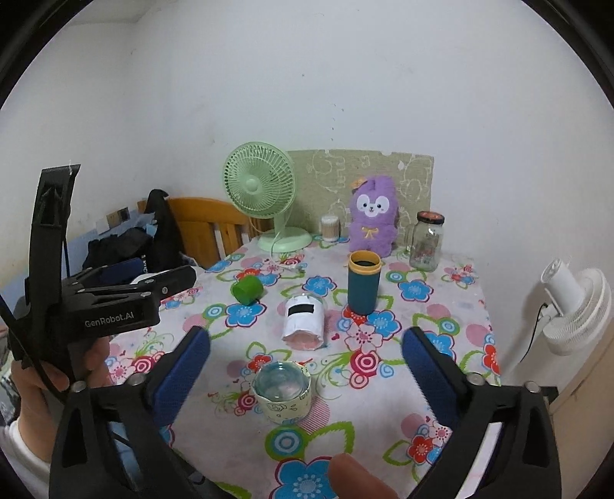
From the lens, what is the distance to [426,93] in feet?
1.52

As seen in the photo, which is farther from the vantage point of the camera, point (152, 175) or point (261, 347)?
point (152, 175)

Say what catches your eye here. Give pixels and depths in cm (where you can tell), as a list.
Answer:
- purple plush (371, 220): 61.2 cm
- table (453, 329): 36.9 cm
- glass jar (426, 239)
- white floor fan (576, 307)
- teal tumbler (363, 288): 40.7 cm
- green desk fan (265, 191): 58.3 cm

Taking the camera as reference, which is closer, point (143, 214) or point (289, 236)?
point (289, 236)

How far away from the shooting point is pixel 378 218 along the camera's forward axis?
0.60m

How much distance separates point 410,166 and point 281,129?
1.396 feet

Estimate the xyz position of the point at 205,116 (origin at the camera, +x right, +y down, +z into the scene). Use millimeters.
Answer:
(-411, -597, 773)

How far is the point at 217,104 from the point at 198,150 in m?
0.22

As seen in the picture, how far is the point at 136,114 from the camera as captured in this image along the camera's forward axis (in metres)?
0.91

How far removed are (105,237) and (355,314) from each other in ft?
4.25

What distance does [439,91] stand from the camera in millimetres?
445

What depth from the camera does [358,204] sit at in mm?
634

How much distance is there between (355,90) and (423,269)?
54.1cm

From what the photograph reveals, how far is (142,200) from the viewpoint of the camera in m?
1.18

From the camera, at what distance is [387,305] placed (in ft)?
1.49

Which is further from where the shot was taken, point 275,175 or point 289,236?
point 289,236

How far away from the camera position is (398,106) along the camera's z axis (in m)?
0.52

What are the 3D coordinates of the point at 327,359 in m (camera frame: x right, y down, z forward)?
(0.034, 0.153, 0.349)
